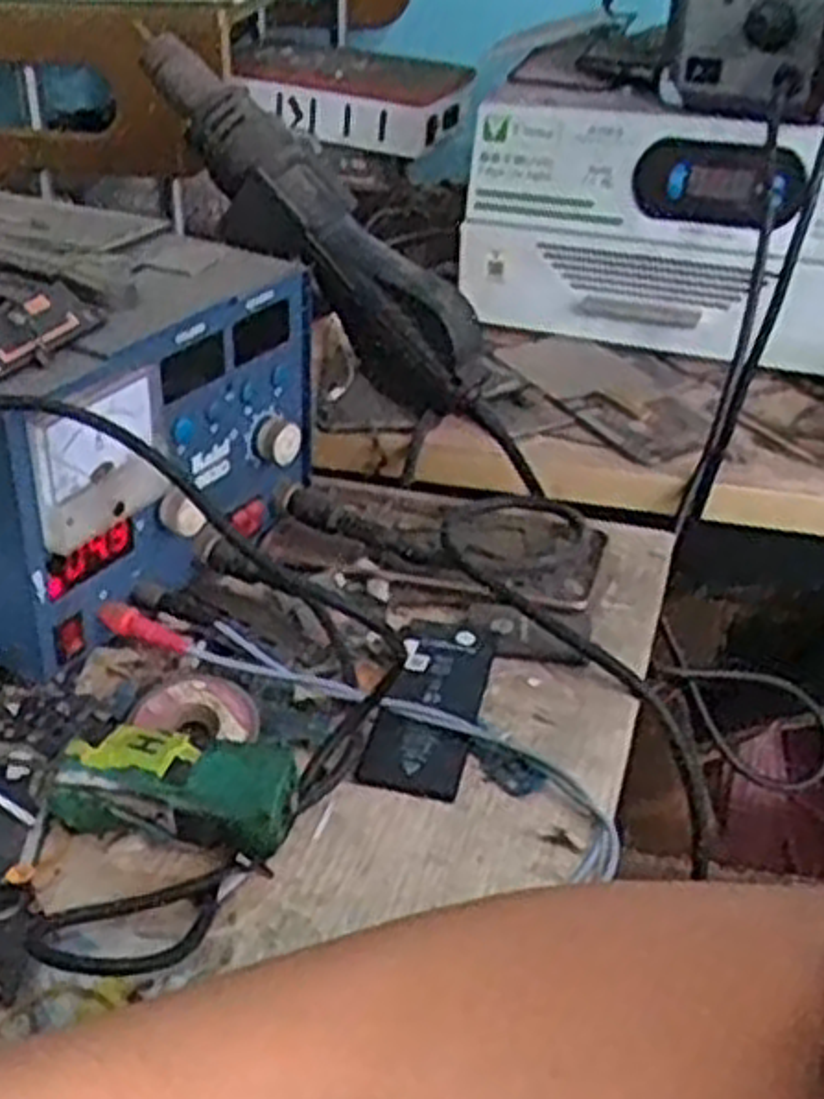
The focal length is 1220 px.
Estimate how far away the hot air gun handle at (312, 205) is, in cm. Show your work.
Edges: (140, 48), (476, 376)
Physical size ≈ 22.6 cm
Size in the image = √((476 - 140)² + (376 - 48)²) = 470 px
Depth = focal length · physical size / size in the image = 1220 · 22.6 / 470 = 58.7 cm
